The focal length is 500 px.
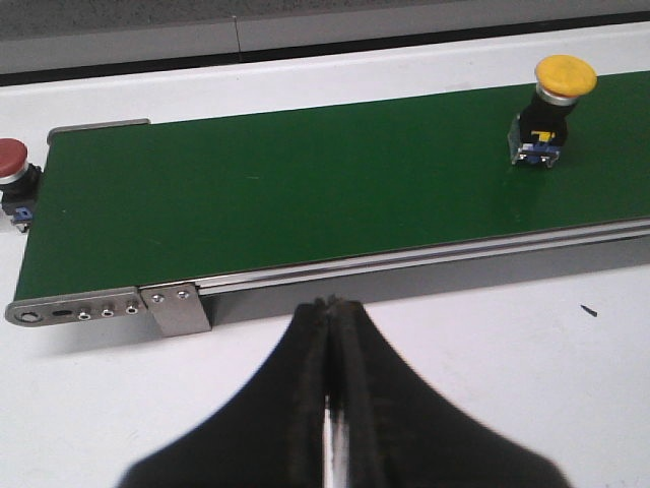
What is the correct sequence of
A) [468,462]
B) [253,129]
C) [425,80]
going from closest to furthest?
[468,462], [253,129], [425,80]

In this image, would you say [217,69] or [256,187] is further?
[217,69]

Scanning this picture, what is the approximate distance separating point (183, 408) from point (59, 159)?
20.7 cm

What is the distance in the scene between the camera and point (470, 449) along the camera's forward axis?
0.06 meters

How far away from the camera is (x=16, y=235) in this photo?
42.1 cm

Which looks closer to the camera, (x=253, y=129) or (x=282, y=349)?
(x=282, y=349)

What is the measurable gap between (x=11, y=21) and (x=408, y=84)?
0.40 metres

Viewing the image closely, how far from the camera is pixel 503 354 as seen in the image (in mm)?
363

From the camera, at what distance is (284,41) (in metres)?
0.56

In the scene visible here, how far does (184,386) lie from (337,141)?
21.1 cm

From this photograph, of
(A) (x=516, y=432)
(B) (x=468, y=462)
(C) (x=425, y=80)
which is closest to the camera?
(B) (x=468, y=462)

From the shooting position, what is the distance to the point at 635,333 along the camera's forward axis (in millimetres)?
372

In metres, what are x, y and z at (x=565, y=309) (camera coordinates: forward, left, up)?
(0.385, -0.184, -0.068)

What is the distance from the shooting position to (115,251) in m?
0.33

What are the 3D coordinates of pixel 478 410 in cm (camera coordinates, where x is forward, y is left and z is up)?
(34.0, -10.4, -12.8)

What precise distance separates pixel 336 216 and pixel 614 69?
410 mm

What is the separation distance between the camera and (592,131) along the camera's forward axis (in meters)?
0.39

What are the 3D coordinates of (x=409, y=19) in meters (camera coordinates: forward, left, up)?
(0.559, -0.094, 0.225)

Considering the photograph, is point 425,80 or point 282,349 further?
point 425,80

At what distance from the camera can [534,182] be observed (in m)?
0.36

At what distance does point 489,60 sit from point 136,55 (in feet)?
1.27

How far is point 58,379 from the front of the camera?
1.139 ft

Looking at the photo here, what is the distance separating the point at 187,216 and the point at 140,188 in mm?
45
